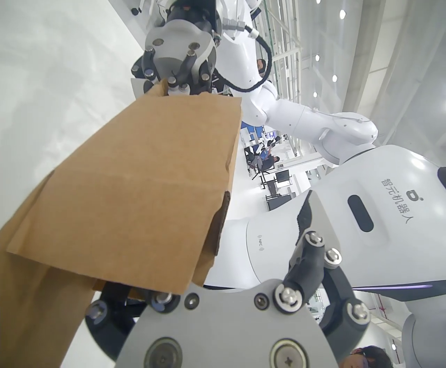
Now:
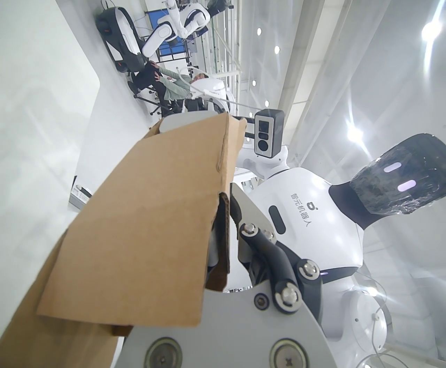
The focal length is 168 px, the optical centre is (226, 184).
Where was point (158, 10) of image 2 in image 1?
hidden
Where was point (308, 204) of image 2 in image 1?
[409, 193]
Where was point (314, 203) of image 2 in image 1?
[417, 192]
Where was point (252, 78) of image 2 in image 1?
[315, 52]
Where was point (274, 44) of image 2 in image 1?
[339, 8]
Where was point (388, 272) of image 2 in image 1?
out of view
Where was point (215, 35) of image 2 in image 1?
[269, 16]
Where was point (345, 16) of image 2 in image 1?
out of view
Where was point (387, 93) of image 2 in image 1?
out of view
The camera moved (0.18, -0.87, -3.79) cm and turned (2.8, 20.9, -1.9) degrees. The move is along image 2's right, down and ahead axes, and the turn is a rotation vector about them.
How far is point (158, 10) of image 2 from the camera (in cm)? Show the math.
Same point in image 1: hidden, so can't triangulate
Depth by eye ≈ 311.6 cm
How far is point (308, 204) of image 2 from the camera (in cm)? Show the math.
Same point in image 1: (409, 193)
Lens distortion: too large to triangulate
Depth by eye ≈ 36.5 cm
